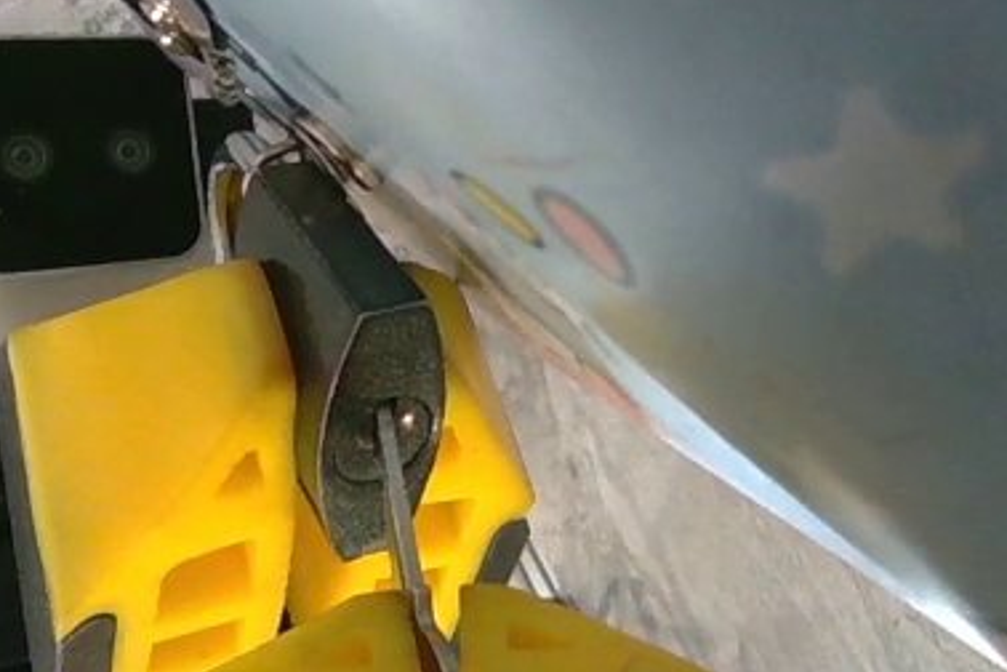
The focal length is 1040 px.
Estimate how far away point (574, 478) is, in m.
0.509
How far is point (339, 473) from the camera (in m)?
0.102
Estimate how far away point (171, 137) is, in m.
0.189
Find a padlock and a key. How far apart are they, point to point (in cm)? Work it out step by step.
Padlock: at (363, 369), depth: about 9.7 cm
Key: at (403, 534), depth: about 9.5 cm
Offset in the image plane: about 1.5 cm
Depth offset = 9.7 - 9.5 = 0.2 cm
Straight-line distance = sqrt(offset in the image plane^2 + depth offset^2) = sqrt(1.5^2 + 0.2^2) = 1.5 cm
